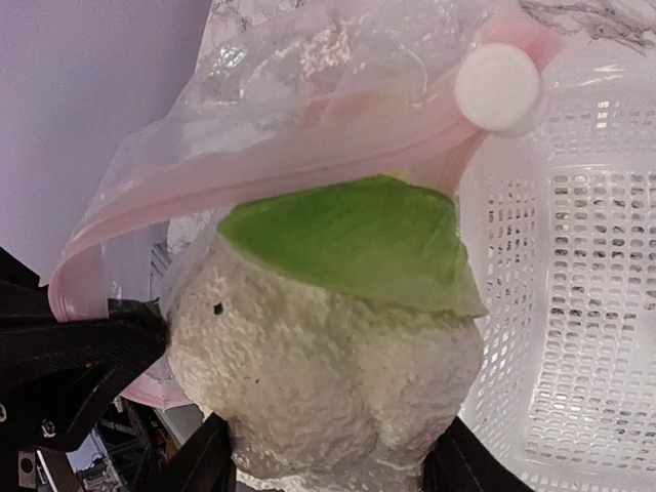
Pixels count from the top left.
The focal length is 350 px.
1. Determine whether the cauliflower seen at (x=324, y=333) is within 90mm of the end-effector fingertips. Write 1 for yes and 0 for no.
1
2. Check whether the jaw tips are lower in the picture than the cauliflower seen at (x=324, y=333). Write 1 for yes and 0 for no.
1
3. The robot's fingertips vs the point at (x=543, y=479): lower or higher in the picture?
higher
